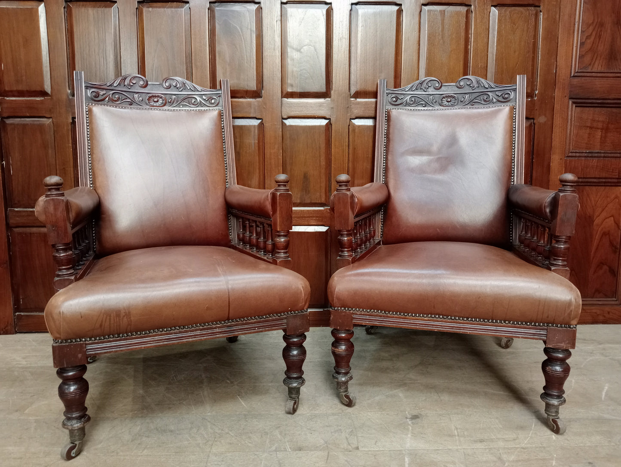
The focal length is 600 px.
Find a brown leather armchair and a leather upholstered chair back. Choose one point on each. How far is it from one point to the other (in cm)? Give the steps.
Brown leather armchair: at (163, 236), depth ~ 181.0 cm
Leather upholstered chair back: at (155, 161), depth ~ 183.4 cm
Gap across the image ~ 23.0 cm
Depth gap = 183.4 - 181.0 = 2.4 cm
Total distance = sqrt(gap across the image**2 + depth gap**2) = sqrt(23.0**2 + 2.4**2) = 23.1 cm
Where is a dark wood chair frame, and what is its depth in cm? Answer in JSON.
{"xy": [84, 248], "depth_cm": 165.4}
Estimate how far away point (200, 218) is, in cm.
185.1
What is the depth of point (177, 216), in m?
1.82
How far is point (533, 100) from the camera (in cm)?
218.5
